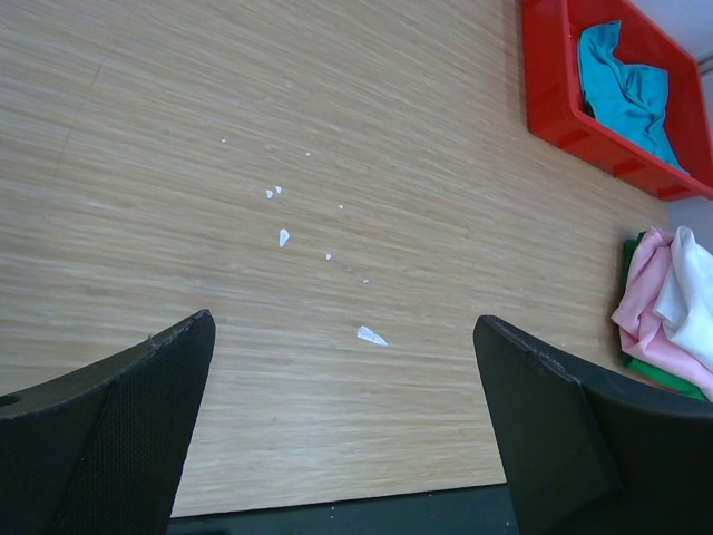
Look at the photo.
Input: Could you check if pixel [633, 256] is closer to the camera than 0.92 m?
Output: Yes
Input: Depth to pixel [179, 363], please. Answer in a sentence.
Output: I'd estimate 0.120 m.
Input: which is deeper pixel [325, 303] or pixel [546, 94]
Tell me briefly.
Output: Pixel [546, 94], I'd say.
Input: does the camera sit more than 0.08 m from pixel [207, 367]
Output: Yes
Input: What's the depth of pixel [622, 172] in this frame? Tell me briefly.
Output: Maybe 0.711 m.
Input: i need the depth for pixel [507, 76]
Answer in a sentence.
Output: The depth is 0.627 m.
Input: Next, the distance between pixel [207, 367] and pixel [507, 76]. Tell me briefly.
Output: ~0.632 m
